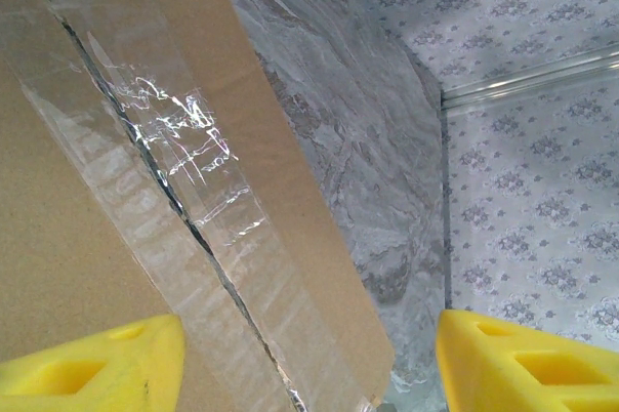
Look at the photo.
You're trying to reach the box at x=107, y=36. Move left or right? left
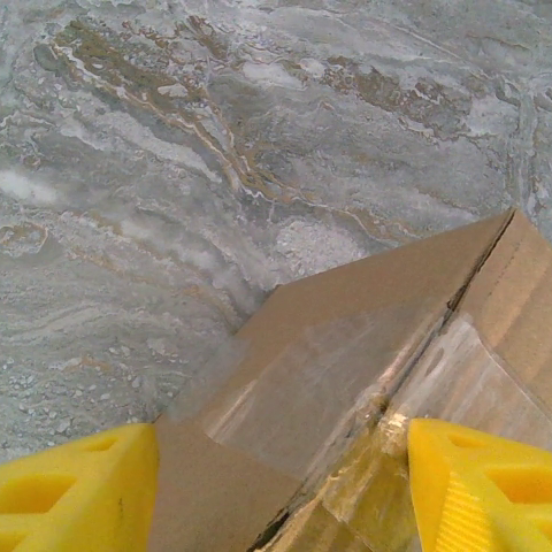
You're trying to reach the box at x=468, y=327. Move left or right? right
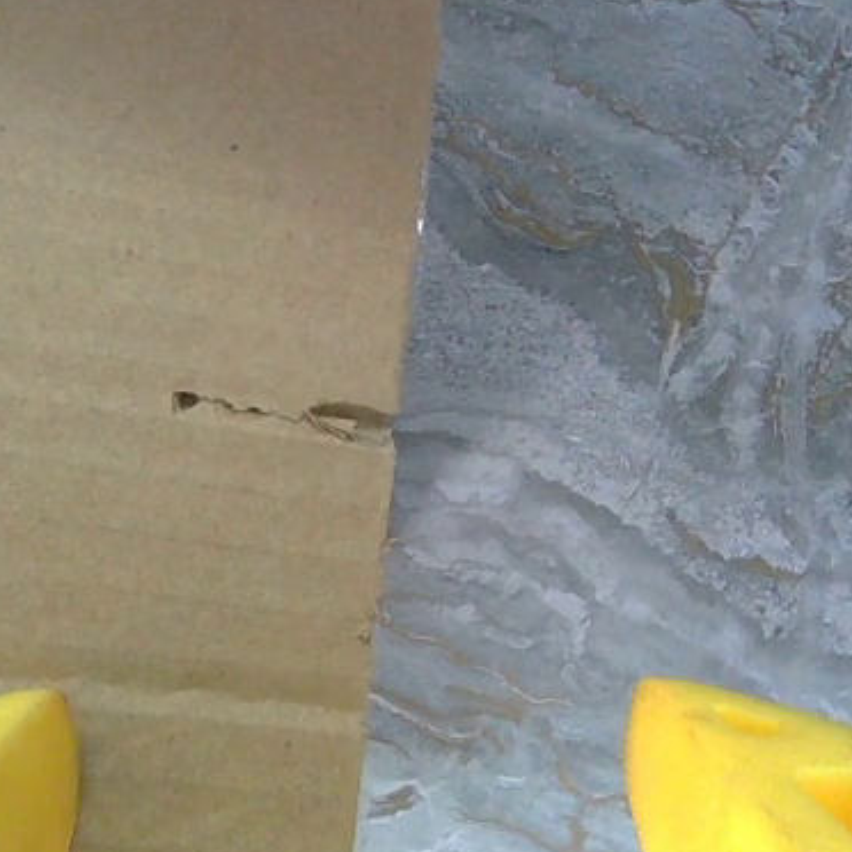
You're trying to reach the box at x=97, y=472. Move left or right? left
